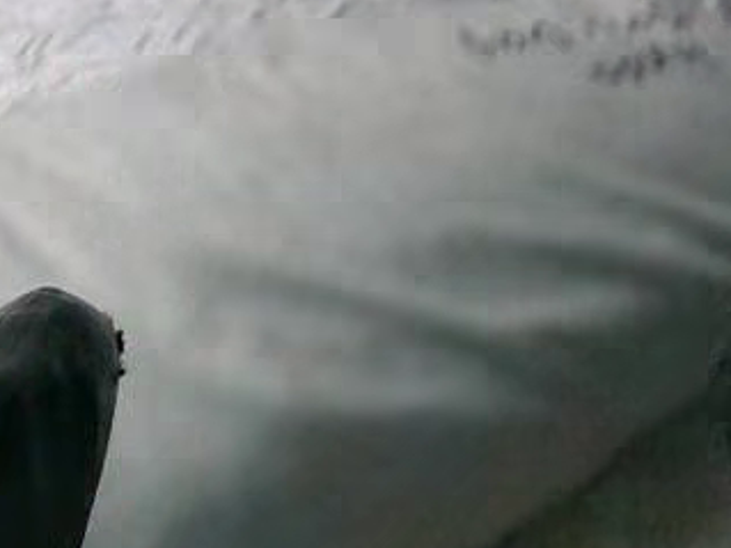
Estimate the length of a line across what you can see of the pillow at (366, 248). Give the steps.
Actual size ≈ 26.8 cm
Edges: (252, 42), (519, 523)
Size in pixels = √((519 − 252)² + (523 − 42)²) = 550 px
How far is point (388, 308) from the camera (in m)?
0.344
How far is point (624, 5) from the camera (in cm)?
53.0
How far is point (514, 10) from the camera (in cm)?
51.2
